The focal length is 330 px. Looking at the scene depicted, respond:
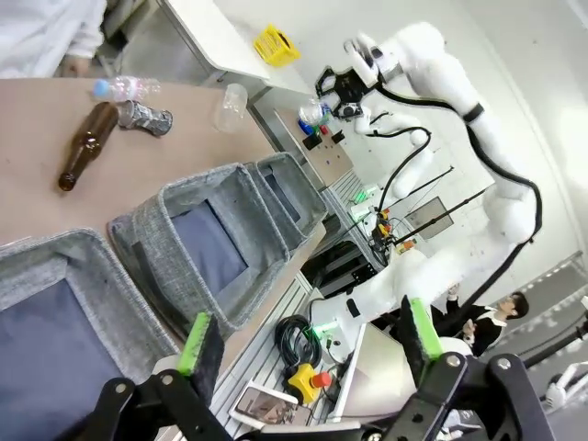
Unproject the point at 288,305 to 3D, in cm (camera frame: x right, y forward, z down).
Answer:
(-1.9, 97.3, 23.7)

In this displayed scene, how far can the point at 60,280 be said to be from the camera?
0.33 metres

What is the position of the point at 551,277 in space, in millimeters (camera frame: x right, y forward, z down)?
(3107, 3150, 629)

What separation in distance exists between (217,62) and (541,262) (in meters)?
3.95

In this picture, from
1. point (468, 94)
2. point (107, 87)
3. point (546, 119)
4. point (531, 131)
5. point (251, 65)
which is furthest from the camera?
point (531, 131)

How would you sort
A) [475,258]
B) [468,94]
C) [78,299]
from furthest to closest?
[475,258]
[468,94]
[78,299]

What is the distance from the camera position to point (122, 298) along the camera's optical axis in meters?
0.35

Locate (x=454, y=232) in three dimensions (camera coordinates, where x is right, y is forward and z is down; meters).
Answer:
(1.764, 3.398, 0.078)

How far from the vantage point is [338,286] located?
263.0 cm

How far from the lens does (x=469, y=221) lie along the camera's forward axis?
3298 millimetres

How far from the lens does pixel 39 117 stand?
39.8 centimetres

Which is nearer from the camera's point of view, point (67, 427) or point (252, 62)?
point (67, 427)

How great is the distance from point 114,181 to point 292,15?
3.01m

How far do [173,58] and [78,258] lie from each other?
1892 mm

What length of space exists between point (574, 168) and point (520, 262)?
130.3 centimetres

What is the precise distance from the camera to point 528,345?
2.65 m

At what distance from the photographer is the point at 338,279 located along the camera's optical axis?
8.770 feet

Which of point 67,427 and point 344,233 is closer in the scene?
point 67,427

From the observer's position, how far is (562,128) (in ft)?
7.27

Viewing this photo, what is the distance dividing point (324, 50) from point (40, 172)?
3294mm

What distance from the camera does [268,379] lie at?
737 millimetres

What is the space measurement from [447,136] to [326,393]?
9.727 ft
